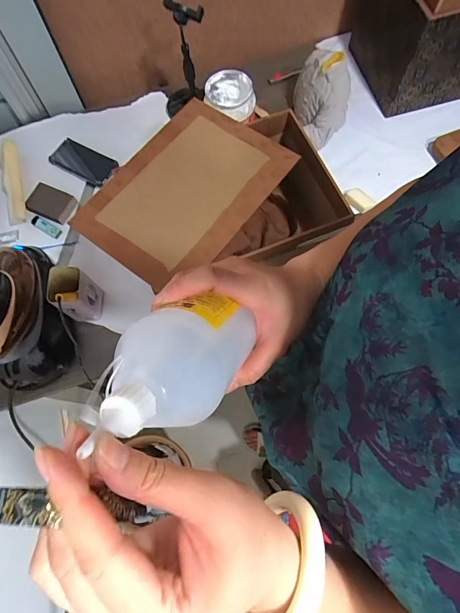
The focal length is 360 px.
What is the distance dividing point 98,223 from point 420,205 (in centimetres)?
48.5

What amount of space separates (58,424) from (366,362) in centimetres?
88.0

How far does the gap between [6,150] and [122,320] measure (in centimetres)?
50.9

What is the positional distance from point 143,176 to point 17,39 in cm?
44.7

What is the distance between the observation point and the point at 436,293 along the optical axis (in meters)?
0.206

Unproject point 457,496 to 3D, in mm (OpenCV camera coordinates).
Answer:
(102, 85, 161)

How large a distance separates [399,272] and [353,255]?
0.157 ft

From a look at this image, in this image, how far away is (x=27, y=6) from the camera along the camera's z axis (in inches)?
26.90

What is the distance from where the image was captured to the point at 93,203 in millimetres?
598

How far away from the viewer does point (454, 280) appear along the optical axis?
0.643 feet

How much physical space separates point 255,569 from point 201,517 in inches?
1.41

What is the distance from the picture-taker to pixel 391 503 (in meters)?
0.191

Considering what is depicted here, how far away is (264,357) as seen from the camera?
296 millimetres

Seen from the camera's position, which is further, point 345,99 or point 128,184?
point 345,99

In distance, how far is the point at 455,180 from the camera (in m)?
0.236

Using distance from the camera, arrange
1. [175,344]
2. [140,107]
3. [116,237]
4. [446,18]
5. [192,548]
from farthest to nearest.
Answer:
[140,107]
[446,18]
[116,237]
[175,344]
[192,548]

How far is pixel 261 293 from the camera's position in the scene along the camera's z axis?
0.280 m

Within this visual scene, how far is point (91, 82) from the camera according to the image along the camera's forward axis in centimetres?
101.7

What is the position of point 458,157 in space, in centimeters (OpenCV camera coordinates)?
(15.8, -10.3, 24.8)

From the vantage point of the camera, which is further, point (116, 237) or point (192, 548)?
point (116, 237)

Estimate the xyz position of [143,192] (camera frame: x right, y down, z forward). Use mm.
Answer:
(-151, -198, 620)

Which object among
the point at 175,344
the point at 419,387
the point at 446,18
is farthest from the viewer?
the point at 446,18

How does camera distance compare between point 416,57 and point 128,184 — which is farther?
point 416,57
